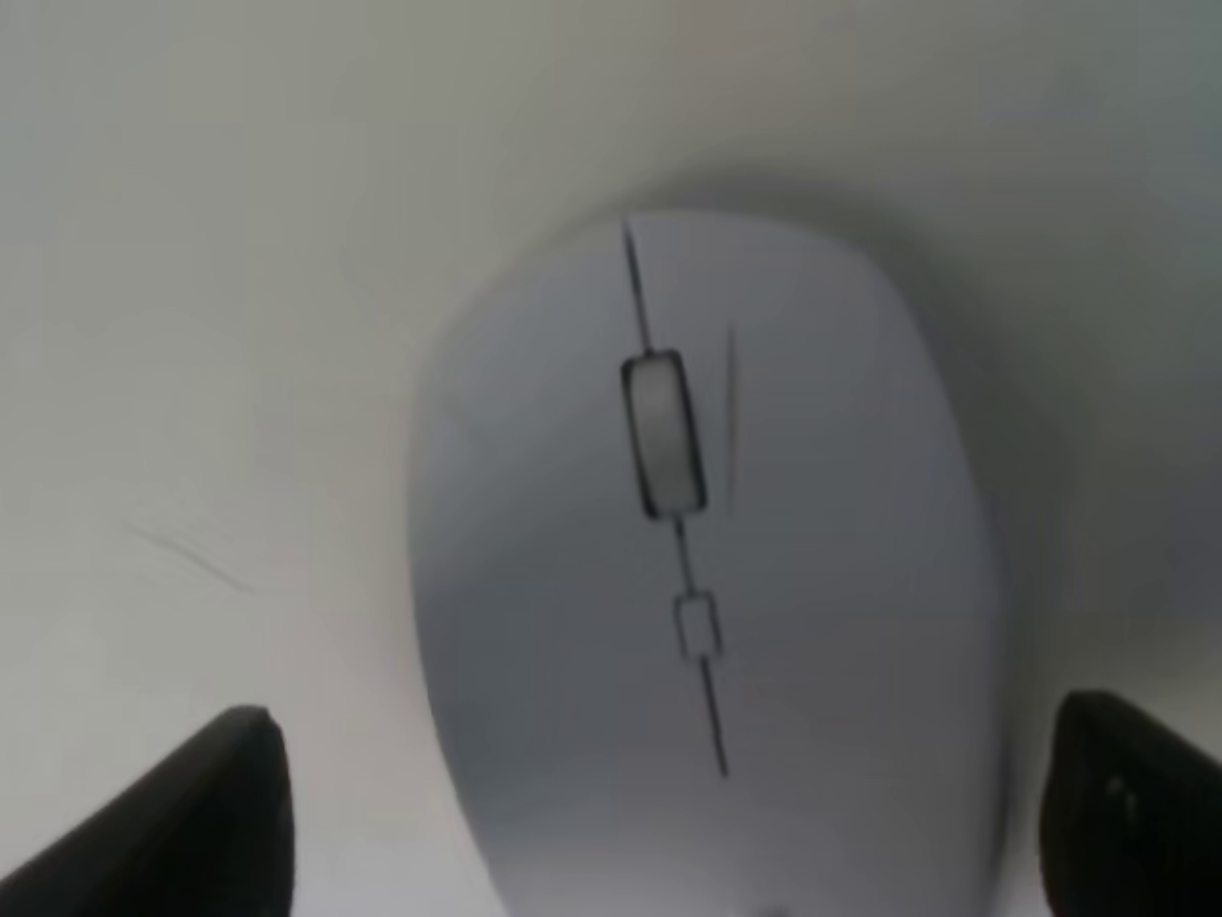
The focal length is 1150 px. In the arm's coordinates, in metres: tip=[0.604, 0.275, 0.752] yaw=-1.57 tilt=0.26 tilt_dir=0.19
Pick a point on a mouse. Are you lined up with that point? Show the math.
Mouse: pixel (699, 574)
Where the gripper would land: (653, 748)
Error right in the image ≈ 0.005 m
Error up in the image ≈ 0.019 m
Image right, in the arm's axes = (cos(yaw), sin(yaw)) = (cos(-1.57), sin(-1.57)) = (0.001, -1.000)
Image up, in the arm's axes = (-sin(yaw), cos(yaw)) = (1.000, 0.001)
Move = error right · image right + error up · image up = 0.005 · (0.001, -1.000) + 0.019 · (1.000, 0.001) = (0.019, -0.005) m
Target = tip + move = (0.604, 0.275) + (0.019, -0.005) = (0.623, 0.270) m
Length of the move = √(0.019² + (-0.005)²) = 0.01965 m
Lined up (within 0.02 m)? 0.01965 < 0.02, so yes
